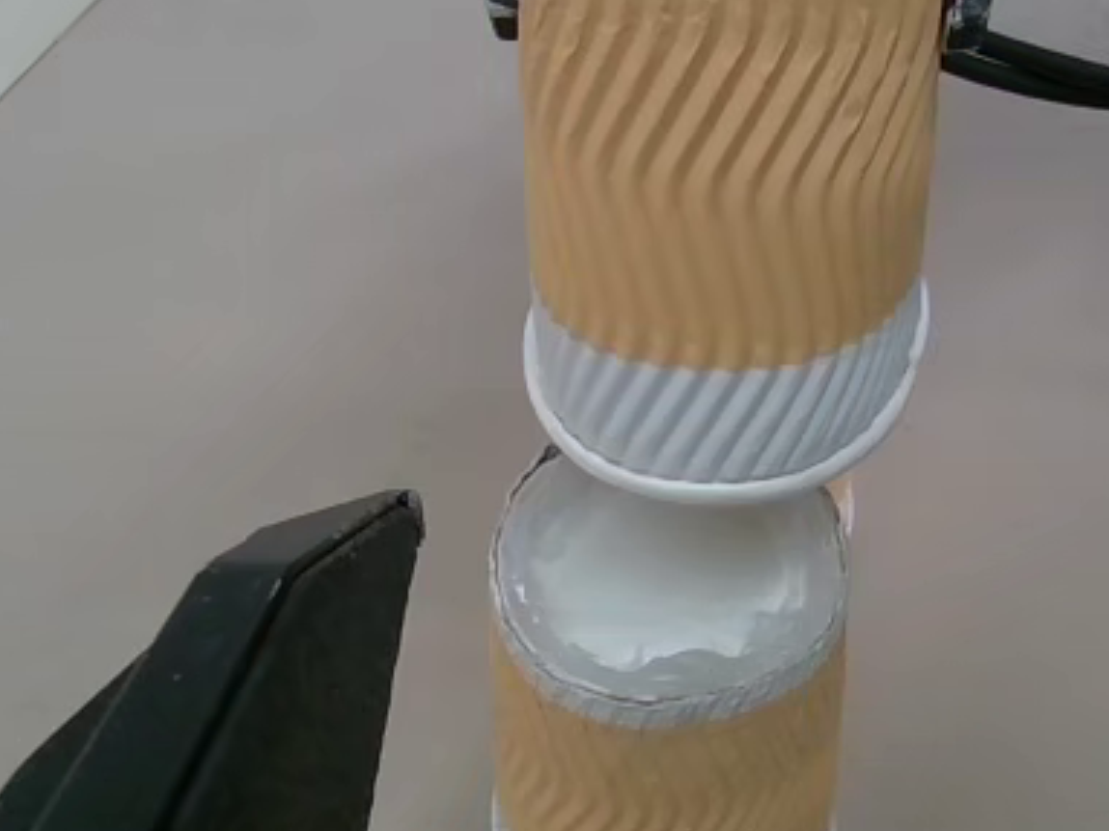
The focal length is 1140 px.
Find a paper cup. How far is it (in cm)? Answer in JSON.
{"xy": [667, 638], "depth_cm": 14.8}
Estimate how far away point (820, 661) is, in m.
0.154
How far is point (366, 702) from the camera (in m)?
0.085
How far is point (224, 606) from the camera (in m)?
0.072
